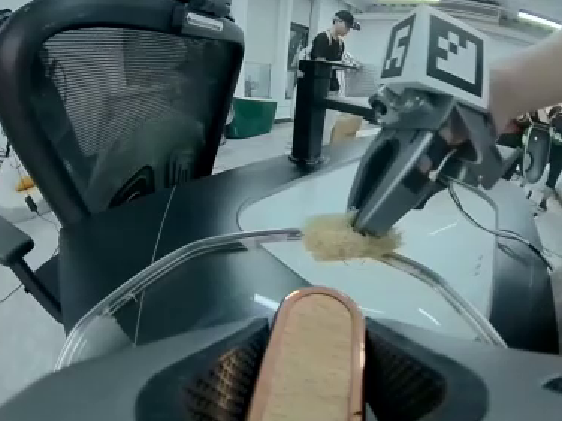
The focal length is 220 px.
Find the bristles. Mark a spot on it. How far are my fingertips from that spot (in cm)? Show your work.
Where the fingertips would meet: at (328, 313), depth ≈ 11.0 cm
Bristles: at (344, 238), depth ≈ 18.3 cm
Forward = object depth - fingertip depth = 18.3 - 11.0 = 7.3 cm
Right of the fingertips ≈ 1.8 cm
Down from the fingertips ≈ -3.1 cm
Total distance = √(forward² + right² + down²) = √(7.3² + 1.8² + (-3.1)²) = 8.1 cm
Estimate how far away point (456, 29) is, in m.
0.121
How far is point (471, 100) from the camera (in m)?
0.131
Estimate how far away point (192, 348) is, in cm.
6.0
